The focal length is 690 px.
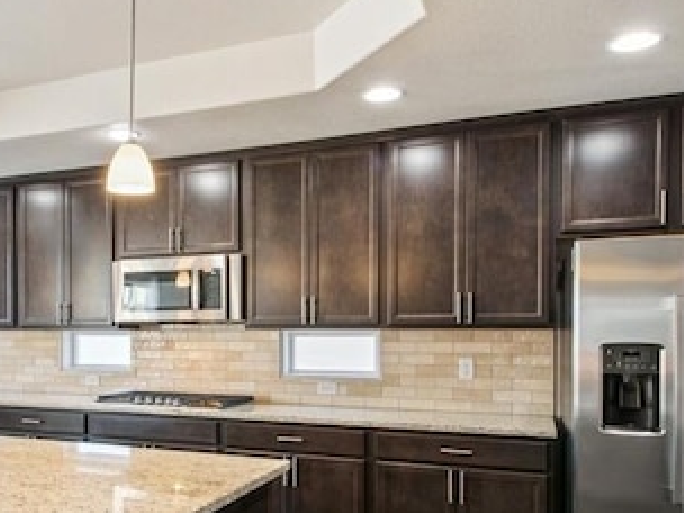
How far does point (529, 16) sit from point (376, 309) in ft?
5.72

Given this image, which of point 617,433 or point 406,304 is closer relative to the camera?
point 617,433

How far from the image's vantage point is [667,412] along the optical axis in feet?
9.76

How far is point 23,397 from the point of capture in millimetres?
4581

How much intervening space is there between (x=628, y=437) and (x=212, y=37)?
2544mm

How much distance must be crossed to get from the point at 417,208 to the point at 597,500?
1.71m

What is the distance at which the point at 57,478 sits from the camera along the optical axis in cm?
189

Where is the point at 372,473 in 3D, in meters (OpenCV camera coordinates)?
(0.15, 1.13, 3.51)

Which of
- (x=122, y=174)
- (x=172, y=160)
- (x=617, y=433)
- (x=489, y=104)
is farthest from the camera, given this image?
(x=172, y=160)

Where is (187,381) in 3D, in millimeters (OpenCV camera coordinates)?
(-1052, 848, 4493)

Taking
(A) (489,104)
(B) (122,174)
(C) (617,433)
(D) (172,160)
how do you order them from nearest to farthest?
(B) (122,174), (C) (617,433), (A) (489,104), (D) (172,160)

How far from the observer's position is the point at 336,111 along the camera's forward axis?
359 cm

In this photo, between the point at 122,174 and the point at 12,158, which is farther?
the point at 12,158

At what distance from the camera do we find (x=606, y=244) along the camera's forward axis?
3.14 metres

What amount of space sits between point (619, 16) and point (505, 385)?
6.43 feet

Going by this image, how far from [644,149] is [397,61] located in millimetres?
1355

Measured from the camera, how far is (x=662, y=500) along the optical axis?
2952 mm

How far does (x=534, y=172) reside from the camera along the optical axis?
12.3 ft

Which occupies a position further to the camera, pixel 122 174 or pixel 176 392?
pixel 176 392

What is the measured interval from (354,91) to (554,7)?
981 mm

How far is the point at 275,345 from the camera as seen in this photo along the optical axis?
14.2 ft

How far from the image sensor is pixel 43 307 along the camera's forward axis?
4536 millimetres

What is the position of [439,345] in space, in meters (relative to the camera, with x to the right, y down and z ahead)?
(0.54, 0.52, 4.05)
